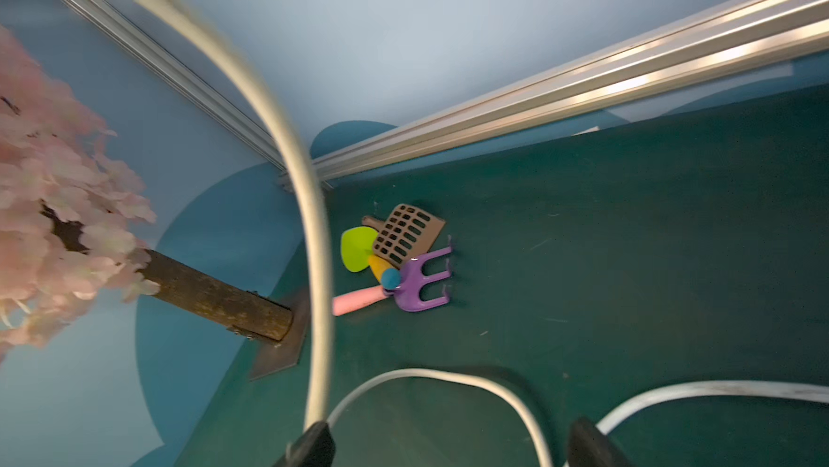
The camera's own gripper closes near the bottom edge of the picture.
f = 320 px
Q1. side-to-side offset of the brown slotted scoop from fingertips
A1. Left by 5.0 cm

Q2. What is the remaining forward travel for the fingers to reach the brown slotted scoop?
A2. Roughly 34.4 cm

